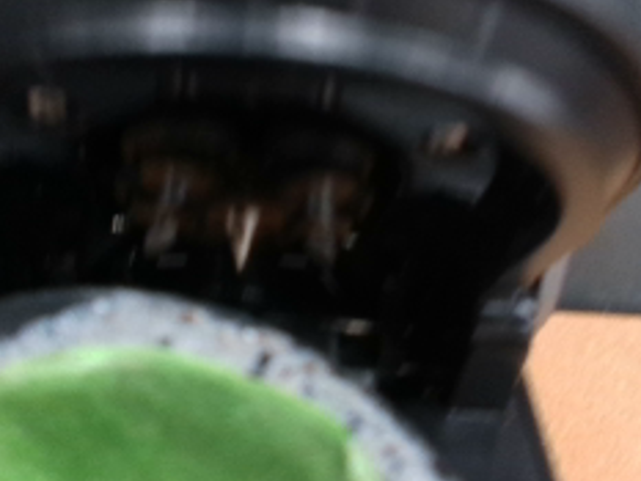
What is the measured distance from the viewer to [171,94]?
9.7cm

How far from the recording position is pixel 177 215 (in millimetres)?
111

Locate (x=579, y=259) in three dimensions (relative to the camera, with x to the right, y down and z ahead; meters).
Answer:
(0.173, 0.013, 0.568)

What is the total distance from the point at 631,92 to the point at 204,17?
4.8 cm

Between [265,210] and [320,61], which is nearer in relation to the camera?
[320,61]

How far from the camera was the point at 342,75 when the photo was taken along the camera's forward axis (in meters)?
0.076

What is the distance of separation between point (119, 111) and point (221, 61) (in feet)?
0.097

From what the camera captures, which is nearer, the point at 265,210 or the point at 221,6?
the point at 221,6

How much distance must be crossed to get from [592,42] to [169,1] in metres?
0.042

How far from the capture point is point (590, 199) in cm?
10.4

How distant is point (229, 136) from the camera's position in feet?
0.335

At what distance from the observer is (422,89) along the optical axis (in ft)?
0.256

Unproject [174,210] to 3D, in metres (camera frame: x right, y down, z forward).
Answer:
(-0.019, -0.004, 0.109)

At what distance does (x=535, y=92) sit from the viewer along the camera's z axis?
3.26 inches

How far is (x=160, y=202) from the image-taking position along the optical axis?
0.108 metres

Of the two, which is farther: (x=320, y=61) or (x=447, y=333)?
(x=447, y=333)

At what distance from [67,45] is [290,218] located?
0.045 metres
